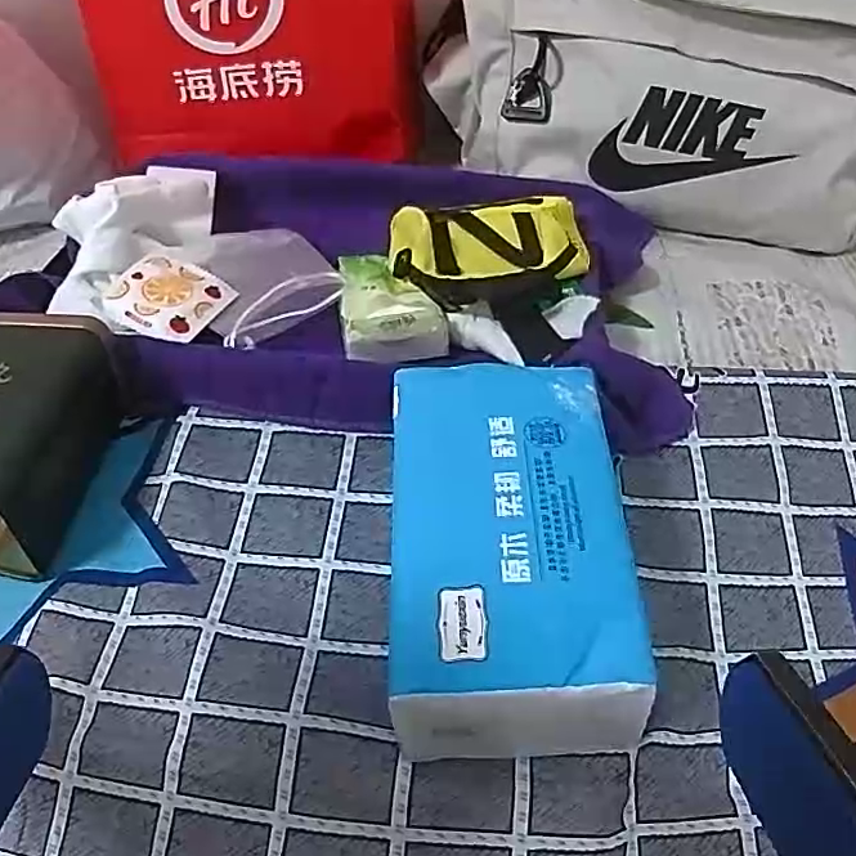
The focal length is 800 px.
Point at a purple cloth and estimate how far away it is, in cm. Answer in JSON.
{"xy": [339, 204], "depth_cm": 53.9}
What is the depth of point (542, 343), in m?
0.391
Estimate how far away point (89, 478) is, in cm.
37.7
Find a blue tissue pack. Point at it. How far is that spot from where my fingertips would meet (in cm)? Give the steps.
Where the fingertips would meet: pixel (392, 645), depth ≈ 12.9 cm
Blue tissue pack: pixel (516, 599), depth ≈ 25.6 cm
Ahead = object depth − fingertip depth = 25.6 − 12.9 = 12.7 cm
Right of the fingertips ≈ 4.2 cm
Down from the fingertips ≈ 2.0 cm
Total distance = √(ahead² + right² + down²) = √(12.7² + 4.2² + 2.0²) = 13.5 cm
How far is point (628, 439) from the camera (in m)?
0.372
